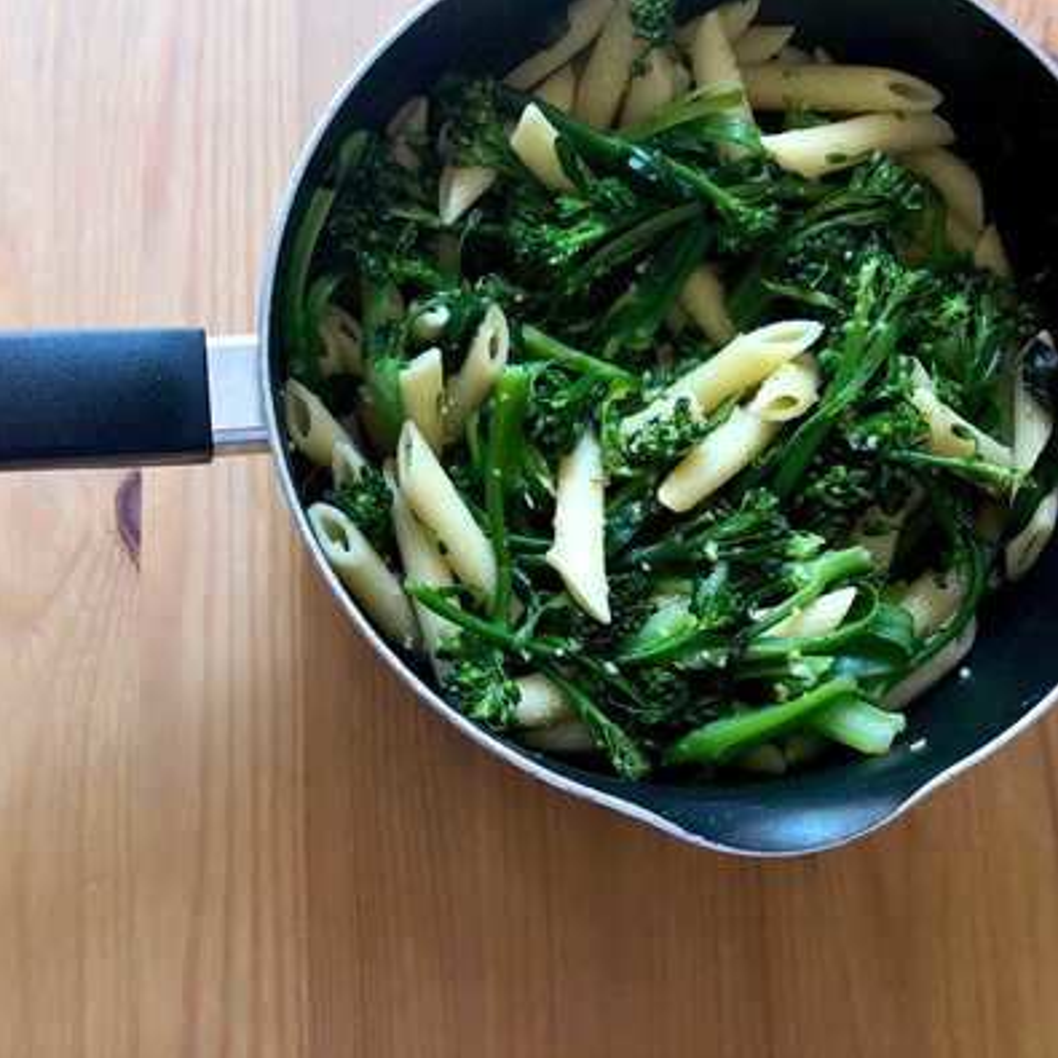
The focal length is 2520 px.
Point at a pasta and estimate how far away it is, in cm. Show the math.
Location: (668, 389)
Edges: (403, 108), (941, 703)
Size in pixels = sqrt((941 - 403)**2 + (703 - 108)**2) = 802 px
Real size ~ 18.2 cm
Distance = focal length * real size / size in pixels = 2520 * 18.2 / 802 = 57.2 cm
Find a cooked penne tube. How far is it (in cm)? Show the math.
Location: (837, 89)
Edges: (748, 84), (941, 95)
Size in pixels = sqrt((941 - 748)**2 + (95 - 84)**2) = 193 px
Real size ~ 4.5 cm
Distance = focal length * real size / size in pixels = 2520 * 4.5 / 193 = 58.8 cm
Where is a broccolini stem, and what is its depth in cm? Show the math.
Location: (504, 472)
Edges: (499, 620), (510, 365)
Size in pixels = sqrt((510 - 499)**2 + (620 - 365)**2) = 255 px
Real size ~ 5.6 cm
Distance = focal length * real size / size in pixels = 2520 * 5.6 / 255 = 55.3 cm
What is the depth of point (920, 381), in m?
0.569
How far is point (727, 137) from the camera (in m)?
0.579
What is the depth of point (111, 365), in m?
0.512
